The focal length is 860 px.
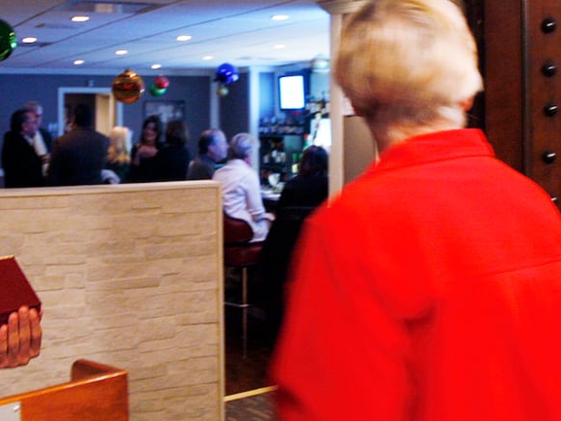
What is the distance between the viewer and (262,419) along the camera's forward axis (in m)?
4.64

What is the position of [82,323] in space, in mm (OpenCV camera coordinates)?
(-914, 507, 4026)

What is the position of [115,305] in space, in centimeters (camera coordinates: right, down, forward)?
(-78, 43, 409)

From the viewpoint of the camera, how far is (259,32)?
10683 millimetres

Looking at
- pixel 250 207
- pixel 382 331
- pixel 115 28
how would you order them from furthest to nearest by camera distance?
pixel 115 28 > pixel 250 207 > pixel 382 331

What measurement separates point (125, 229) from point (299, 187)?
2.28m

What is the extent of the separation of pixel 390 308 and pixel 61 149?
5.54 metres

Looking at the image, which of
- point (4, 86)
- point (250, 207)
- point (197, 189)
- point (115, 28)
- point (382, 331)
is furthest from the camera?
point (4, 86)

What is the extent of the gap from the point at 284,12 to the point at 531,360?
312 inches

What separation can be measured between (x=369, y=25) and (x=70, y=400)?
0.69 metres

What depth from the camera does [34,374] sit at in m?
4.00

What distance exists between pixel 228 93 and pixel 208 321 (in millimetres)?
14380

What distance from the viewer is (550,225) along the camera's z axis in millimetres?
1229

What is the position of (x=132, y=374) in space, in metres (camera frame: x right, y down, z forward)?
(-0.70, 0.76, 4.16)

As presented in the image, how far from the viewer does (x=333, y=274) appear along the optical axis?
1.10m

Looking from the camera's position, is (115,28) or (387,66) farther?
(115,28)

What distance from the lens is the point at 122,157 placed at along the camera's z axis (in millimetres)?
9280

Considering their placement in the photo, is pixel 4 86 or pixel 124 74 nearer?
pixel 124 74

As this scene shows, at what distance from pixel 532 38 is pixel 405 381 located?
1872 mm

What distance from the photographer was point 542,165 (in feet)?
8.93

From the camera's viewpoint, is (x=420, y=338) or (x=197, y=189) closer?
(x=420, y=338)

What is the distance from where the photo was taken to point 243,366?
5671 millimetres

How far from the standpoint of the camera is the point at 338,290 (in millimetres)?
1092
